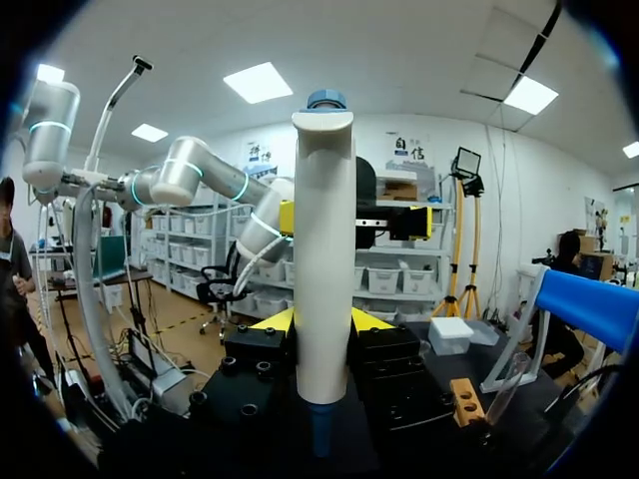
**More than 3.4 m between the camera and the spot at [185, 346]?**
Nope

**Compared with the spot at [217, 268], is the spot at [219, 225] closer to the camera?**
Nope

**I want the one farther from the camera, the spot at [163, 247] or the spot at [265, 60].**
The spot at [163, 247]

**Length of the straight line joining the spot at [185, 346] and the spot at [217, 268] in metres?**
0.89 m

